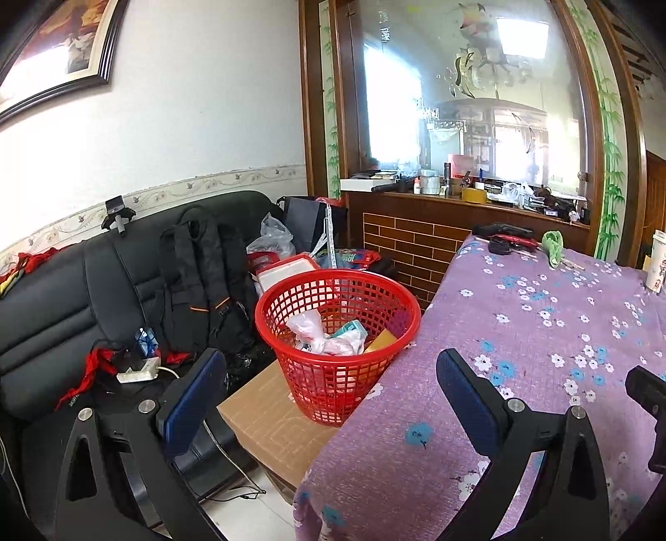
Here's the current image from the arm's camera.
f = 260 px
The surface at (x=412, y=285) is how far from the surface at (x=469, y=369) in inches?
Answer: 45.8 in.
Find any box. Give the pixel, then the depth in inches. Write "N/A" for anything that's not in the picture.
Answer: (x=271, y=420), 13.7 in
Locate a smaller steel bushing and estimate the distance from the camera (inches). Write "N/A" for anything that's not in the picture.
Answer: N/A
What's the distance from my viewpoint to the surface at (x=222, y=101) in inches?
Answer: 42.3 in.
